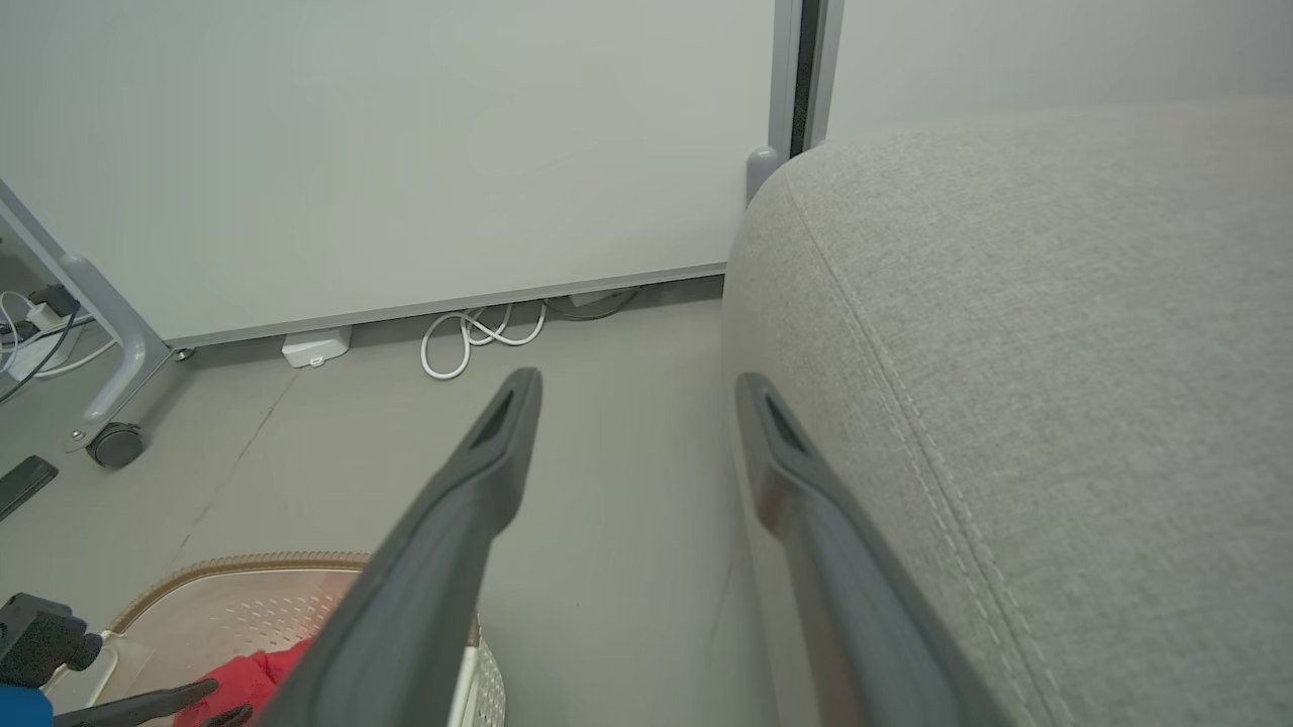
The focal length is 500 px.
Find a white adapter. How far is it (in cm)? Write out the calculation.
Position in the image: (314, 346)
Edges: (283, 353), (349, 343)
Apparent size = √((349 - 283)² + (353 - 343)²) = 67 px
Physical size ≈ 9.8 cm
Distance = focal length × physical size / apparent size = 500 × 9.8 / 67 = 73.1 cm
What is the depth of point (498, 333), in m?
0.77
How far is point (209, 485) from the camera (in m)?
0.62
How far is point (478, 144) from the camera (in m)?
0.58
